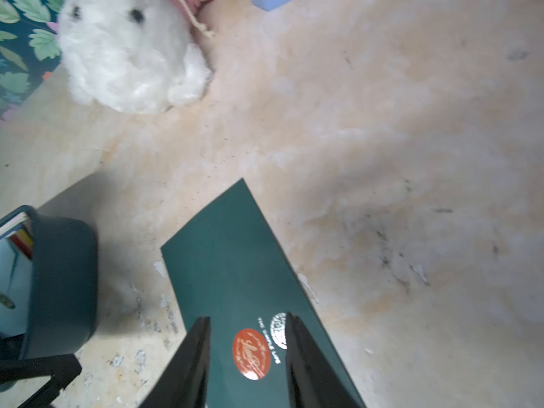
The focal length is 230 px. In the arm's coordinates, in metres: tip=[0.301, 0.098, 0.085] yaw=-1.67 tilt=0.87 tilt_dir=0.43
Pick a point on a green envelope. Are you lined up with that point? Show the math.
Green envelope: at (235, 284)
Spot straight below the gripper: (296, 303)
Gap right in the picture ~ -0.047 m
Gap up in the picture ~ 0.009 m
Picture right, in the arm's axes = (cos(yaw), sin(yaw)) = (cos(-1.67), sin(-1.67)) = (-0.099, -0.995)
Picture up, in the arm's axes = (-sin(yaw), cos(yaw)) = (0.995, -0.099)
Move = gap right * picture right + gap up * picture up = -0.047 * (-0.099, -0.995) + 0.009 * (0.995, -0.099) = (0.014, 0.046) m
New position = tip + move = (0.301, 0.098) + (0.014, 0.046) = (0.315, 0.144) m
Distance to move = sqrt(0.014**2 + 0.046**2) = 0.048 m
Lined up (within 0.02 m)? 0.048 >= 0.02, so no
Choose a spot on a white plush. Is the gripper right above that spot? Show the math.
White plush: at (133, 60)
Spot straight below the gripper: (296, 303)
Gap right in the picture ~ -0.106 m
Gap up in the picture ~ 0.179 m
Picture right, in the arm's axes = (cos(yaw), sin(yaw)) = (cos(-1.67), sin(-1.67)) = (-0.099, -0.995)
Picture up, in the arm's axes = (-sin(yaw), cos(yaw)) = (0.995, -0.099)
Move = gap right * picture right + gap up * picture up = -0.106 * (-0.099, -0.995) + 0.179 * (0.995, -0.099) = (0.189, 0.088) m
New position = tip + move = (0.301, 0.098) + (0.189, 0.088) = (0.490, 0.186) m
Distance to move = sqrt(0.189**2 + 0.088**2) = 0.208 m
Lined up (within 0.02 m)? 0.208 >= 0.02, so no
